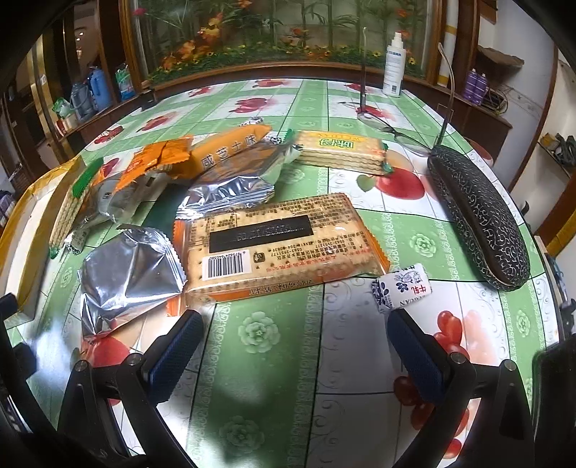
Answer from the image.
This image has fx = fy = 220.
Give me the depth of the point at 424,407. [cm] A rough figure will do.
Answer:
8 cm
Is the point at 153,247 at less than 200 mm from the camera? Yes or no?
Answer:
yes
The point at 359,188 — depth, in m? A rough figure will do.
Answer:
0.18 m
